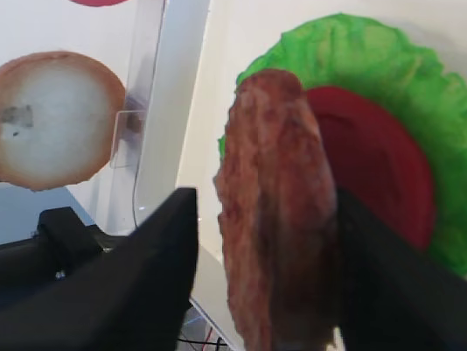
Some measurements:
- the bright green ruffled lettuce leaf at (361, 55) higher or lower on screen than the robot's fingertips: Higher.
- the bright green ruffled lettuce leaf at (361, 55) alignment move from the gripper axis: 3.7cm to the right; 3.6cm up.
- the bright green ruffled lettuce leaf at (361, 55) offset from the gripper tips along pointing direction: 4.8cm.
